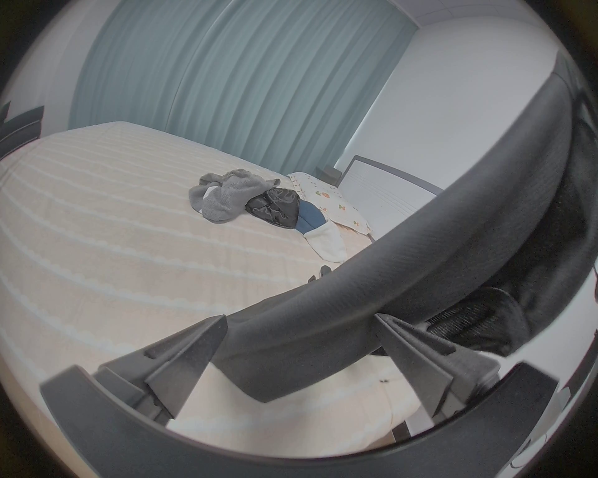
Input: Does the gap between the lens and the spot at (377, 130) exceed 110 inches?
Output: Nope
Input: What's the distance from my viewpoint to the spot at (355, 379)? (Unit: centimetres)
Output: 20.8 centimetres
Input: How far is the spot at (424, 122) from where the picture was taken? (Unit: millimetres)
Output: 719 millimetres
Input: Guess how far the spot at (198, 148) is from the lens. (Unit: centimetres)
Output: 85.9 centimetres
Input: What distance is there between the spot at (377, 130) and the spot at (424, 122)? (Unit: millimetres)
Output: 465 millimetres
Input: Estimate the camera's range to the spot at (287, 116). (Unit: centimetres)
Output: 125.6 centimetres
